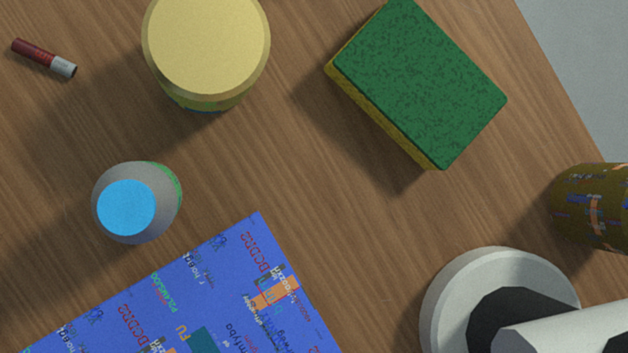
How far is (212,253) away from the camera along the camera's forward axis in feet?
1.560

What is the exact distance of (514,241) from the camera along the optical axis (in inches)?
20.63

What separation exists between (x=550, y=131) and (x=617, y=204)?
10.7 centimetres

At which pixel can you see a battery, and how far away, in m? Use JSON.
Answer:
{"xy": [43, 57], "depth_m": 0.452}

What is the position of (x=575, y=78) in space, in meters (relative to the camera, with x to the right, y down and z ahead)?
(0.616, -0.230, 1.530)

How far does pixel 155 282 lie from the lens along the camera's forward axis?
46.9 cm

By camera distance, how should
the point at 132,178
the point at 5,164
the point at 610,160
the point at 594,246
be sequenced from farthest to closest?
1. the point at 610,160
2. the point at 594,246
3. the point at 5,164
4. the point at 132,178

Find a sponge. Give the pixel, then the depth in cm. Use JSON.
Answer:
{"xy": [416, 84], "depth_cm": 46.6}

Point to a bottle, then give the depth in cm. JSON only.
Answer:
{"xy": [136, 201], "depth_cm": 35.0}

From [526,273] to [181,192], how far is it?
10.41 inches

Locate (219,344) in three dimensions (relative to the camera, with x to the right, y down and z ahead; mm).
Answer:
(-69, 123, 478)

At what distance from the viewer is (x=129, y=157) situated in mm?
473

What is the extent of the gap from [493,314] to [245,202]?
19.5 centimetres

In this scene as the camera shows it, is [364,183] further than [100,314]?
Yes

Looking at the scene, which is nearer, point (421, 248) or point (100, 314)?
point (100, 314)

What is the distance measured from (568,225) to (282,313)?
0.752ft

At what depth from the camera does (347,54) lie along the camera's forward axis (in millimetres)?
457

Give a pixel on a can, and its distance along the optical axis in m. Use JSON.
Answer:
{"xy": [206, 50], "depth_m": 0.372}

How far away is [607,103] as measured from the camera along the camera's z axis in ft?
5.067

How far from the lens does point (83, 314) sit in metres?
0.470

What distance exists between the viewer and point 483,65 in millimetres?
516
